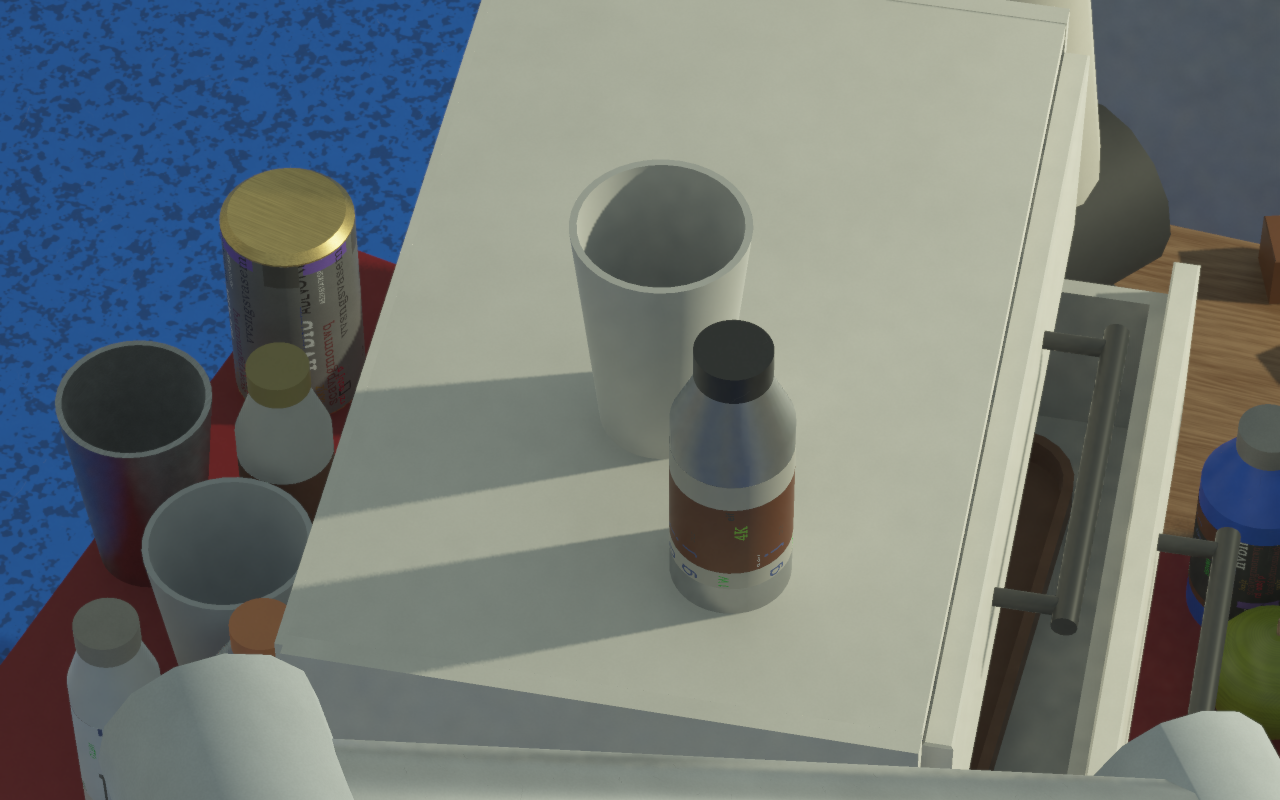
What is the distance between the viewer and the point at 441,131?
1.968 meters

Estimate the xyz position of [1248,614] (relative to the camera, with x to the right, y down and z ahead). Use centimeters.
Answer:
(28.6, 10.1, 220.0)

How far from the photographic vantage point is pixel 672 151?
77.15 inches

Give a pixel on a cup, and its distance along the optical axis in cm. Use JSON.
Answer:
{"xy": [654, 285], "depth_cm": 184.6}

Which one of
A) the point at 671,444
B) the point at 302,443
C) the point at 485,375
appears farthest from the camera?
the point at 302,443

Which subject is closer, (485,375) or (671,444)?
(671,444)

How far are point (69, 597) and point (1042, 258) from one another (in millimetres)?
583

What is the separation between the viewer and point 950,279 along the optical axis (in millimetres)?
1911

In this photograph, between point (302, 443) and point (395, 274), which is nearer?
point (395, 274)

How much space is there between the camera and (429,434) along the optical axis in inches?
73.11

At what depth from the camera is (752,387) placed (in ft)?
5.621

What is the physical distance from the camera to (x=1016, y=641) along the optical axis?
206.6 centimetres

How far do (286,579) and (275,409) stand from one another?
0.089m

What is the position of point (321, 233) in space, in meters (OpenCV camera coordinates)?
(-0.154, -0.081, 2.270)

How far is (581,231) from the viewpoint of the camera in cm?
179.5

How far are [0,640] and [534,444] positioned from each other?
156.1cm

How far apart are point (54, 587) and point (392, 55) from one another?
0.590 meters

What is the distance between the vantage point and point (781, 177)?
194.9cm
